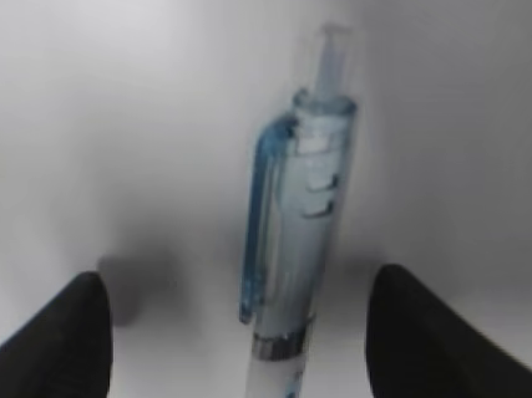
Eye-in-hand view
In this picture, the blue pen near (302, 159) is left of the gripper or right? right
